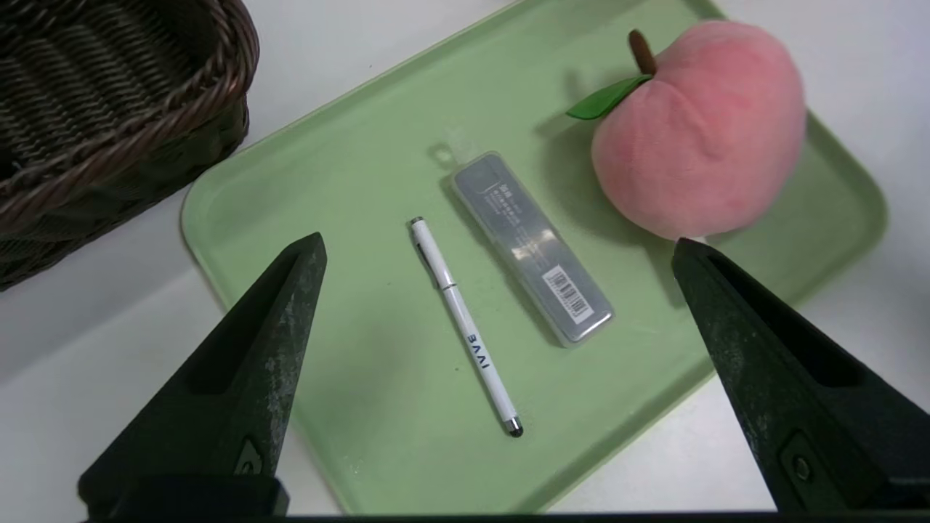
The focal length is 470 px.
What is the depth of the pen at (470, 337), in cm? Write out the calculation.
Physical span ≈ 13.8 cm
Edges: (414, 219), (518, 435)
Span in the image = √((518 − 414)² + (435 − 219)²) = 240 px
Depth = focal length × physical span / span in the image = 470 × 13.8 / 240 = 27.0 cm
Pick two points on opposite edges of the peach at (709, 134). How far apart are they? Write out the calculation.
Physical span ≈ 9.8 cm
Edges: (636, 77), (779, 190)
Span in the image = √((779 − 636)² + (190 − 77)²) = 182 px
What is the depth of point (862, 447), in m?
0.06
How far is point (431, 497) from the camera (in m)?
0.25
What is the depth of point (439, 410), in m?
0.27
